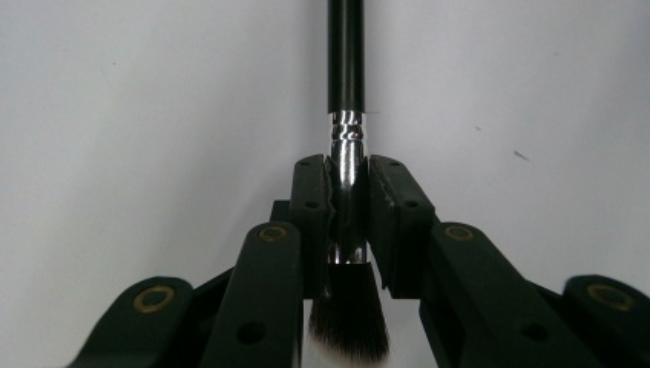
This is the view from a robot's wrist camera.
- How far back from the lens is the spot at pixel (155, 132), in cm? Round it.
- 12 centimeters.
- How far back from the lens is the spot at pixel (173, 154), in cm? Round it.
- 12 centimeters.
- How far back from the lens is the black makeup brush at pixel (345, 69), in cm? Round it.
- 9 centimeters.
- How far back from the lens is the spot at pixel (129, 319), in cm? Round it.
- 5 centimeters.
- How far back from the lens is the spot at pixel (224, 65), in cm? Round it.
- 12 centimeters.
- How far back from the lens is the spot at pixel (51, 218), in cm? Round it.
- 12 centimeters.
